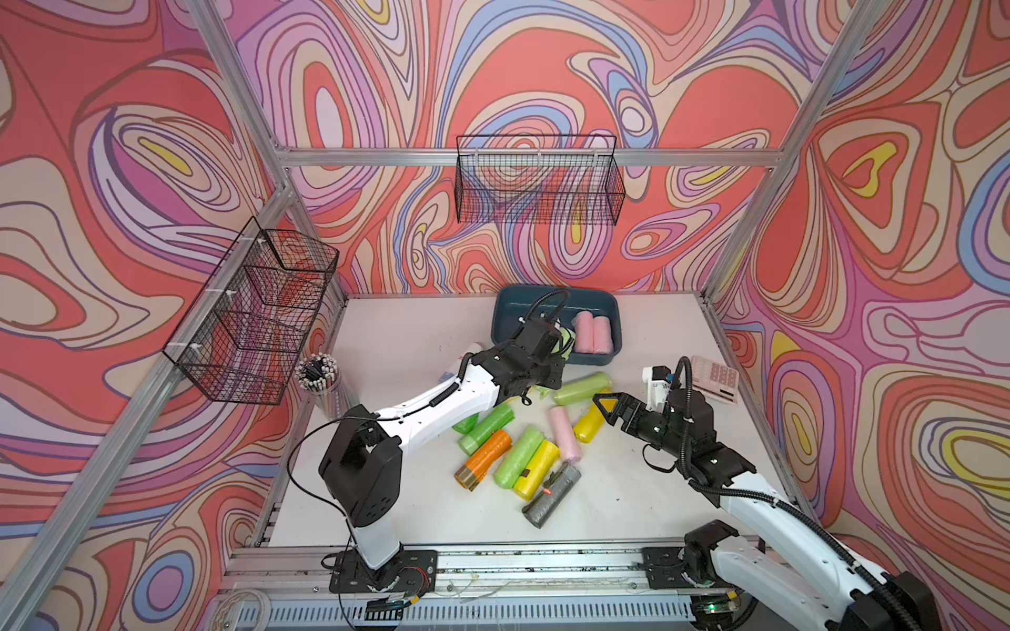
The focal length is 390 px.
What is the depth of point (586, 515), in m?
0.816
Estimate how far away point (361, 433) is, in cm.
49.6
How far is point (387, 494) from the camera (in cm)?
46.5
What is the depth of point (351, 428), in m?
0.466
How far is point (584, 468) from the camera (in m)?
0.877
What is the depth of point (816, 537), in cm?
47.3
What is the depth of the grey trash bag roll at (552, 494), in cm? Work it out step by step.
Edges: (529, 524), (575, 465)
Actual size ≈ 15.3 cm
Apparent size = √((575 − 529)² + (524 − 465)²) = 75 px
Depth = focal length × actual size ÷ apparent size = 390 × 15.3 ÷ 75 = 79.6 cm
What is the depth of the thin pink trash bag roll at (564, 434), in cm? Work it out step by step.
Edges: (557, 406), (572, 463)
Actual size ≈ 13.4 cm
Apparent size = √((572 − 557)² + (463 − 406)²) = 59 px
Depth = focal length × actual size ÷ apparent size = 390 × 13.4 ÷ 59 = 88.6 cm
